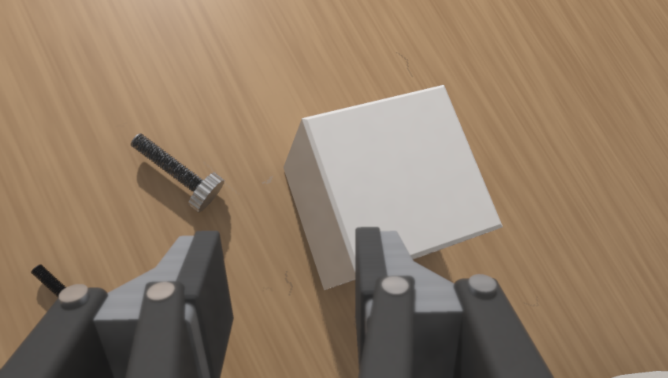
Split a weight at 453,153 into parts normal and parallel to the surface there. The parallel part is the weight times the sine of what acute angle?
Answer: approximately 0°
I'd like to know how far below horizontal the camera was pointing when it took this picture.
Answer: approximately 70°
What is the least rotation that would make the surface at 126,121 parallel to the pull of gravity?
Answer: approximately 90°
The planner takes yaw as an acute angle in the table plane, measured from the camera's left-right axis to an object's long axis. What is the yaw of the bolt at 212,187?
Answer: approximately 35°
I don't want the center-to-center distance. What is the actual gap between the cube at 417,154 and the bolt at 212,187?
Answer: approximately 2 cm
